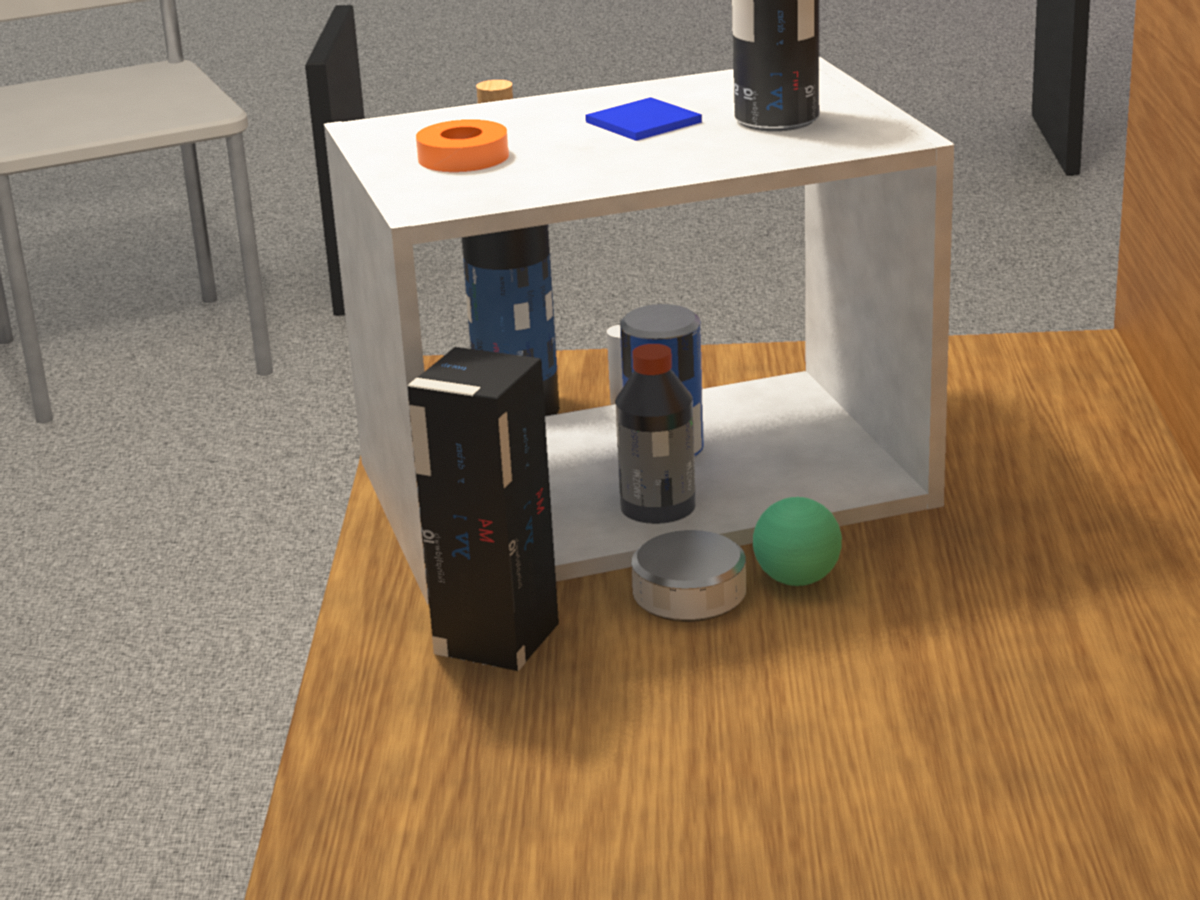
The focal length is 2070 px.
Which of the bottle at pixel (655, 440) and the surface at (787, 265) is at the greater distance from the camera? Reply in plain English.
Answer: I'd go with the surface at (787, 265).
Find the distance between the can at pixel (689, 575) and the camera. Measure in feet. A rough figure will do. Reply in plain English.
Answer: Around 5 ft.
Give me the range from the camera to the surface at (156, 142). Measure in feet. A rough figure will do. Reply in plain English.
Answer: Roughly 11 ft from the viewpoint.
